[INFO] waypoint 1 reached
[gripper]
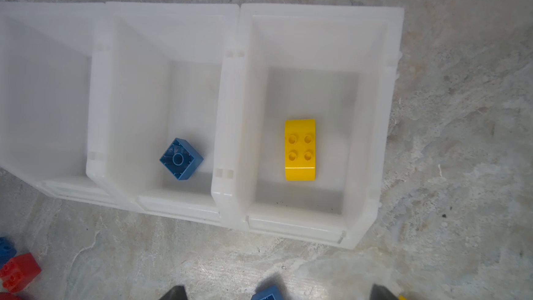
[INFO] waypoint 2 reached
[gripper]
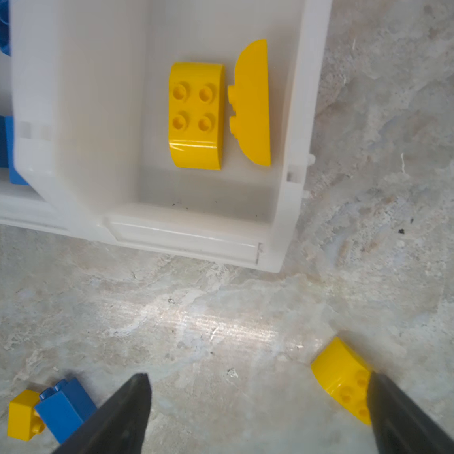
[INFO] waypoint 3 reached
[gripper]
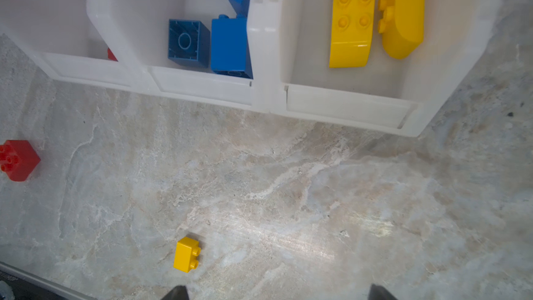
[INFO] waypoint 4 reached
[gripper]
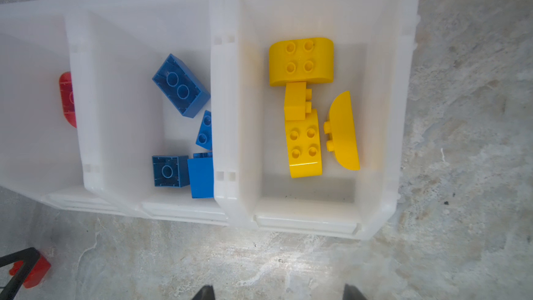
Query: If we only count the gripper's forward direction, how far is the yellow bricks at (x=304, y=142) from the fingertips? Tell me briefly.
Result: 12.9 centimetres along the approach axis.
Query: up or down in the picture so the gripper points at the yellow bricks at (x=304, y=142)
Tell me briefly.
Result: In the picture, up.
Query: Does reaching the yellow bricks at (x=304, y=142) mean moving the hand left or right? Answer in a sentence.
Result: That's right.
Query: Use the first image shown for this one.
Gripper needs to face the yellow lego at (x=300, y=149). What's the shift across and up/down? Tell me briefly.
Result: 2.4 centimetres to the right and 1.8 centimetres up.
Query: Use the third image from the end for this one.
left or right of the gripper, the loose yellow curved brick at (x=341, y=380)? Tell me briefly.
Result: The loose yellow curved brick at (x=341, y=380)? right.
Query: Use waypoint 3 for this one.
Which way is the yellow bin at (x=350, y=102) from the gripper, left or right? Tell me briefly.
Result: Right.
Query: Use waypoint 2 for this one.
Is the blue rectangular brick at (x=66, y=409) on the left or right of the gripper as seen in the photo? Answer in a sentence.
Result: The answer is left.
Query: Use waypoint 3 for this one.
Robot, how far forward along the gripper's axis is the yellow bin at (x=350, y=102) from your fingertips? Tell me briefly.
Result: Approx. 9.9 centimetres.
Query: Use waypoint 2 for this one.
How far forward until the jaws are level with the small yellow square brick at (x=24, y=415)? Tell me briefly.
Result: About 7.5 centimetres along the axis.
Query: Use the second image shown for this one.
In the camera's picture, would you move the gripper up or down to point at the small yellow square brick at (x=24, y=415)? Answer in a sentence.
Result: Camera frame says down.
